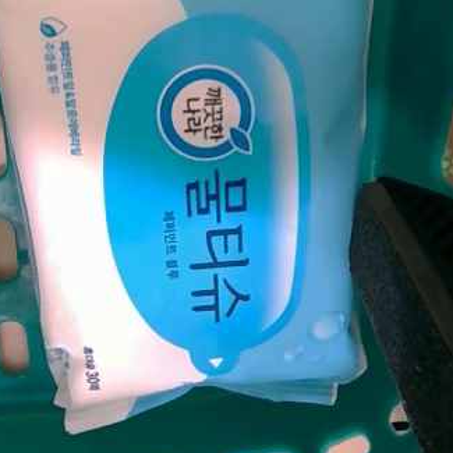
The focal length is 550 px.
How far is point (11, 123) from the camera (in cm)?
11.8
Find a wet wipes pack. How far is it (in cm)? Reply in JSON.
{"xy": [181, 16], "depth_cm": 11.2}
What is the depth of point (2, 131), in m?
0.160
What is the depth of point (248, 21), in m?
0.113
